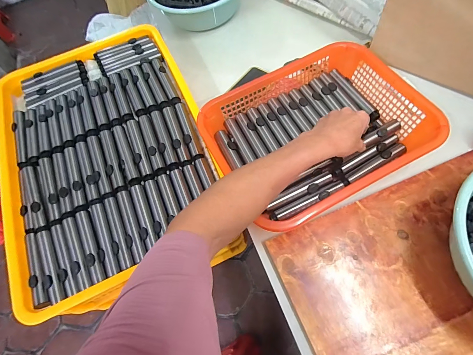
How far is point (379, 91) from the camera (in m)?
0.468
